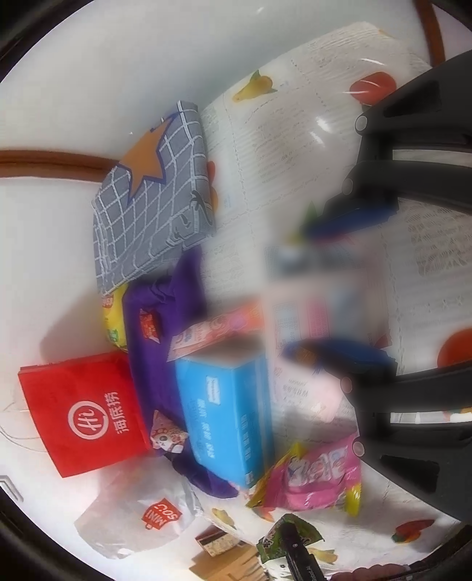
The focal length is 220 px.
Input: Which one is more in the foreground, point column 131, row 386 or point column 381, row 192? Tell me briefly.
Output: Going with point column 381, row 192.
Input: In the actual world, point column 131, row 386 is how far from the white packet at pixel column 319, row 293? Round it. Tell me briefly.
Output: About 42 cm.
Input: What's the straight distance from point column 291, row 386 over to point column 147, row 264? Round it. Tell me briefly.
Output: Roughly 23 cm in a straight line.
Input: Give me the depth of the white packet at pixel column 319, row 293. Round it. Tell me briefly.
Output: 10 cm.
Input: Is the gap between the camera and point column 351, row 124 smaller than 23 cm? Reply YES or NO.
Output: YES
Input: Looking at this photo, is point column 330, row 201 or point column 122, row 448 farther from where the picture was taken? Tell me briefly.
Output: Point column 122, row 448 lies farther out.
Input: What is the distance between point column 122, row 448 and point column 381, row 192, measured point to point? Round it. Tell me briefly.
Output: Roughly 54 cm.
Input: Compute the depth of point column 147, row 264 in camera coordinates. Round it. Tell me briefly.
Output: The camera is 28 cm from point column 147, row 264.
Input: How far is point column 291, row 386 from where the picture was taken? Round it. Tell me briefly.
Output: 18 cm from the camera.
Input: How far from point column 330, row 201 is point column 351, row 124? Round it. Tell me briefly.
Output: Straight line: 14 cm.
